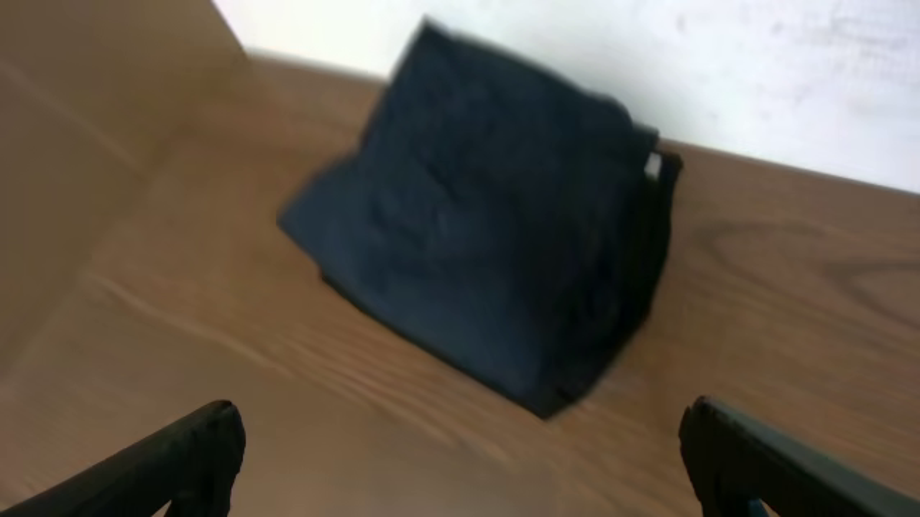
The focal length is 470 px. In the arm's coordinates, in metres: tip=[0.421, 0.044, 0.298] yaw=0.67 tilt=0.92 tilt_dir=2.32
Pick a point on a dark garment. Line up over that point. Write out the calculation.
Dark garment: at (480, 229)
Where the gripper would land: (496, 472)
Error right in the image ≈ -0.008 m
Error up in the image ≈ 0.183 m
Image right, in the arm's axes = (cos(yaw), sin(yaw)) = (cos(0.67), sin(0.67)) = (0.784, 0.621)
Image up, in the arm's axes = (-sin(yaw), cos(yaw)) = (-0.621, 0.784)
Move = error right * image right + error up * image up = -0.008 * (0.784, 0.621) + 0.183 * (-0.621, 0.784) = (-0.120, 0.139) m
New position = tip + move = (0.421, 0.044) + (-0.120, 0.139) = (0.301, 0.183) m
Distance to move = sqrt((-0.120)^2 + 0.139^2) = 0.184 m
Lined up before moving (within 0.02 m)? 0.184 >= 0.02, so no
